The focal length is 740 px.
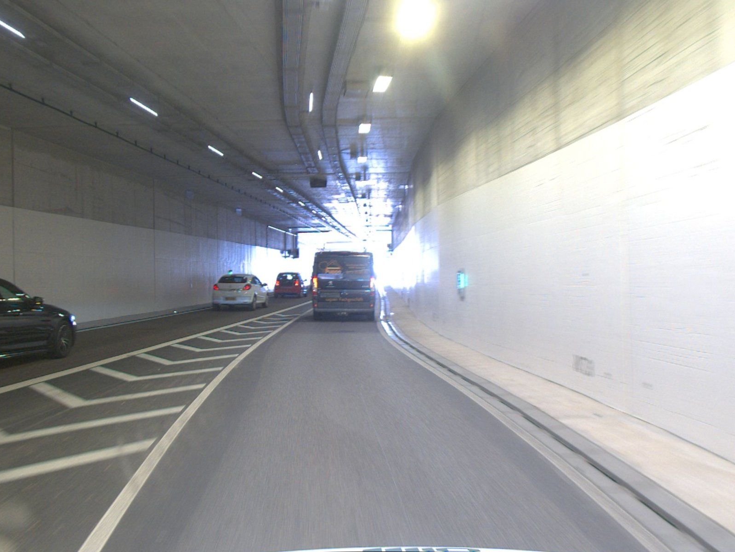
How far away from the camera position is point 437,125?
18.2 meters

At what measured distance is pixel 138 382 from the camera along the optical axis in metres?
10.6

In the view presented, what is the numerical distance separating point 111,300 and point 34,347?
41.1 feet

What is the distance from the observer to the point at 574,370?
953cm

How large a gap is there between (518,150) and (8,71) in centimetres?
926

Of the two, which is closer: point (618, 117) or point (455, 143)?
point (618, 117)

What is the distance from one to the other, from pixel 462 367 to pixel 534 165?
3.24 meters

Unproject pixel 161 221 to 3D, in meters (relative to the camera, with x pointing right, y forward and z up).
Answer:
(-8.17, 29.61, 2.09)

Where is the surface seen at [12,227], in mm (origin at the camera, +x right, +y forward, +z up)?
(-8835, 18619, 1142)

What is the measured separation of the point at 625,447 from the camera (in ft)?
21.1

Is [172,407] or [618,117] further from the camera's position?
[172,407]

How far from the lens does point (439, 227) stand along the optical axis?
59.5ft

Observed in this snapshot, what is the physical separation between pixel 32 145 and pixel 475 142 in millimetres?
12264

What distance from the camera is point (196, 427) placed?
7.44 metres

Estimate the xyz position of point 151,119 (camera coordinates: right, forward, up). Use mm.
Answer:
(-5033, 17378, 3468)

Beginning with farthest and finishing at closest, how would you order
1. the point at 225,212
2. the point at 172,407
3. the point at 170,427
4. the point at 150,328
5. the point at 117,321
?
the point at 225,212
the point at 117,321
the point at 150,328
the point at 172,407
the point at 170,427

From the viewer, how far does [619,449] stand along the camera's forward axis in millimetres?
6278

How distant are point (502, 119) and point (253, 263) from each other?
118 feet

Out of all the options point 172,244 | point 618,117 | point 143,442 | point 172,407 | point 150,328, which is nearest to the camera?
point 143,442

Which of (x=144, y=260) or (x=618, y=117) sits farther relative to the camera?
(x=144, y=260)

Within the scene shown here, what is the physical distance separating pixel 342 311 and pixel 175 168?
791cm

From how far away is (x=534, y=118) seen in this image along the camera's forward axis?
10.9 metres

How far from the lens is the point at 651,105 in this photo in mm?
7228
